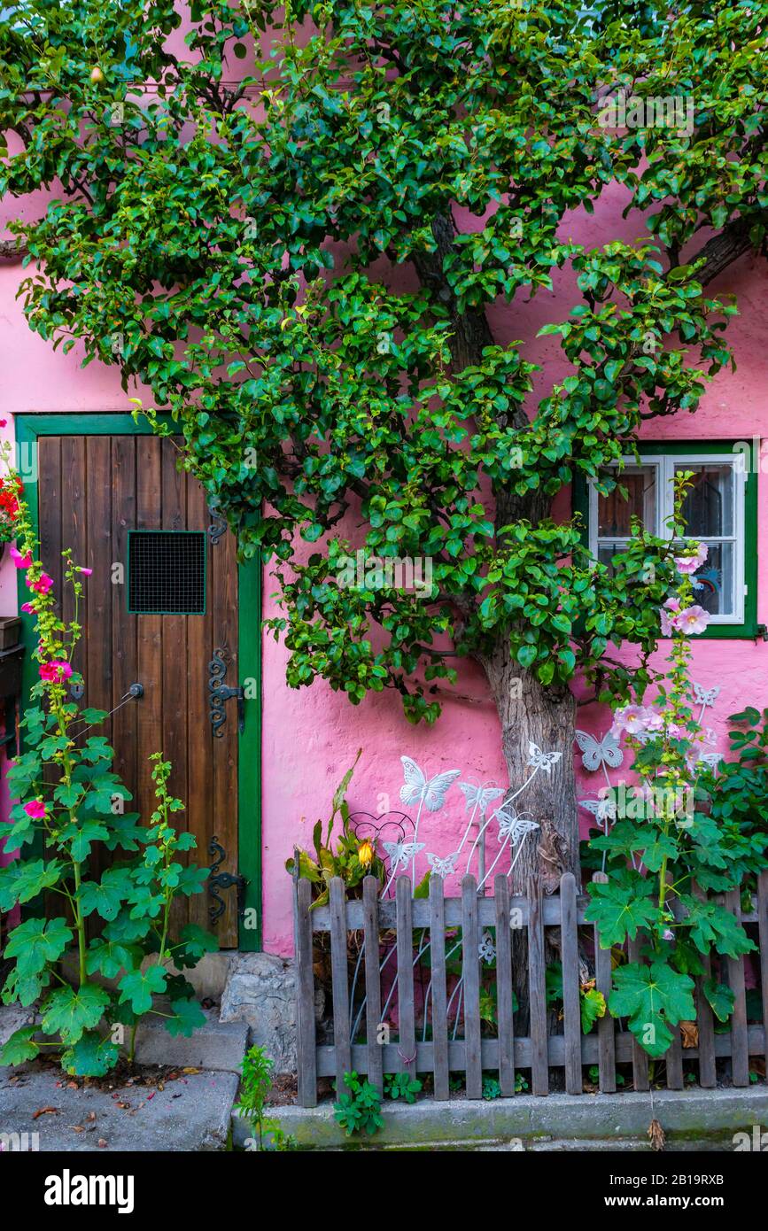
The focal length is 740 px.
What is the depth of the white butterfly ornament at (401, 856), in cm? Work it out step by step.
Edges: (382, 844), (424, 844)
True size ≈ 19.1 cm
Size in the image = 424 - 382 = 42 px
Depth = focal length · true size / size in the image = 740 · 19.1 / 42 = 336.5 cm
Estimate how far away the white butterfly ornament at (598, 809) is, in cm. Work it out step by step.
Edges: (580, 808), (616, 807)
True size ≈ 16.4 cm
Size in the image = √((616 - 580)² + (808 - 807)²) = 36 px
Depth = focal length · true size / size in the image = 740 · 16.4 / 36 = 337.1 cm
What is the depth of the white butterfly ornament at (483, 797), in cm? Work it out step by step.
Edges: (458, 786), (503, 793)
True size ≈ 20.7 cm
Size in the image = √((503 - 458)² + (793 - 786)²) = 46 px
Depth = focal length · true size / size in the image = 740 · 20.7 / 46 = 333.0 cm
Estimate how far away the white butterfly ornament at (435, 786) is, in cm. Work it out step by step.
Edges: (401, 759), (459, 774)
True size ≈ 27.0 cm
Size in the image = √((459 - 401)² + (774 - 759)²) = 60 px
Depth = focal length · true size / size in the image = 740 · 27.0 / 60 = 333.0 cm
